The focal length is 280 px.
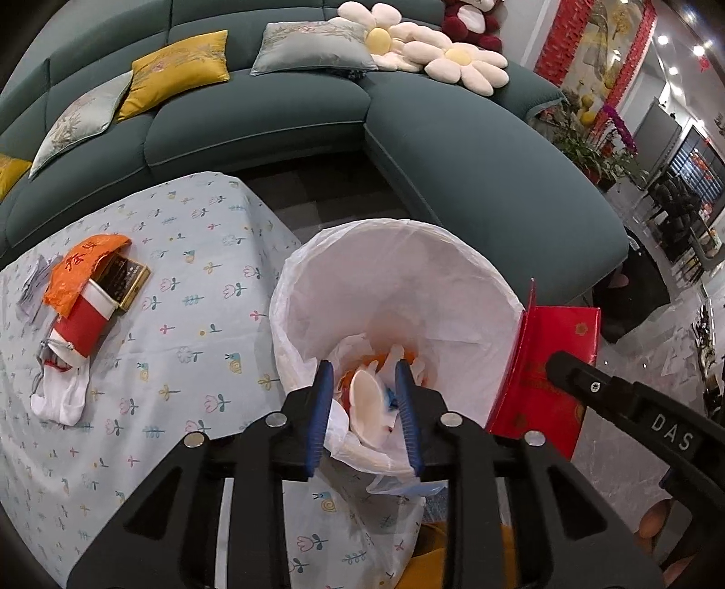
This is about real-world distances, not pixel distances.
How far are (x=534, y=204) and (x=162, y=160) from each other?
952 mm

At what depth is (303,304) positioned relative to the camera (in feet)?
0.885

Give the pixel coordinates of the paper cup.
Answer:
[369,414]

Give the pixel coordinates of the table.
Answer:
[190, 326]

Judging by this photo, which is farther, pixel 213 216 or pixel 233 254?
pixel 213 216

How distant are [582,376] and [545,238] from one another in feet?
1.563

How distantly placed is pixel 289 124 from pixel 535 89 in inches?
44.70

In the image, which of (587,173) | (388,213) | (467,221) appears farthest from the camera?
(587,173)

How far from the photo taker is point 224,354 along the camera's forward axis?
0.712 feet

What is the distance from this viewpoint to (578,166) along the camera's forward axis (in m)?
1.152

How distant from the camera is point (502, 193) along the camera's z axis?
504 millimetres

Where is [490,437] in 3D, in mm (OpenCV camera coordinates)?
(37, 42, 68)

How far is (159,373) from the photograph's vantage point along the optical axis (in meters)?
0.195

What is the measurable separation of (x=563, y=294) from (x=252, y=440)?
0.588m

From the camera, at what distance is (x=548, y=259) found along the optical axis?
452 mm

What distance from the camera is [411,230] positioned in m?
0.297

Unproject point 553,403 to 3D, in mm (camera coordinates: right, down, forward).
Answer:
(104, 60, 117)

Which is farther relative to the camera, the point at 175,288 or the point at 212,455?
the point at 175,288

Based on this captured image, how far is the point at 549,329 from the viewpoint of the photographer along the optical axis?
0.134m

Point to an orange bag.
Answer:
[79, 272]

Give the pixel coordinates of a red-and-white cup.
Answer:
(84, 324)

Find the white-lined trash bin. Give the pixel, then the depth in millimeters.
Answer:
(457, 253), 299 millimeters
